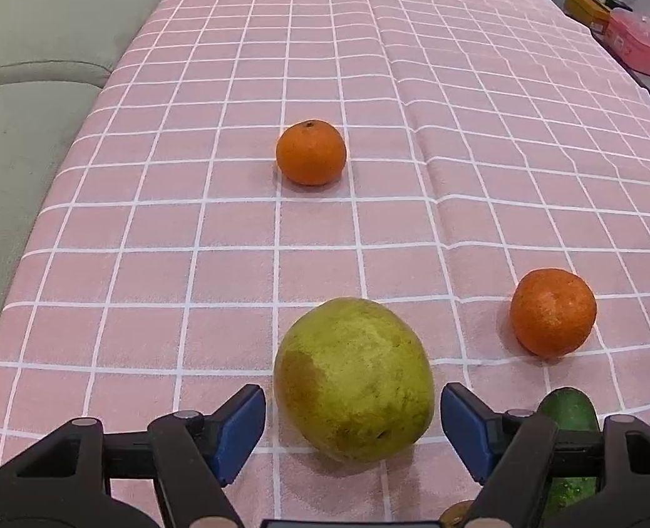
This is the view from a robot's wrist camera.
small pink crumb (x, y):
Small pink crumb not visible.
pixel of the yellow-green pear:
(353, 377)
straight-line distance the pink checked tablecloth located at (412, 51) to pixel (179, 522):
47 cm.
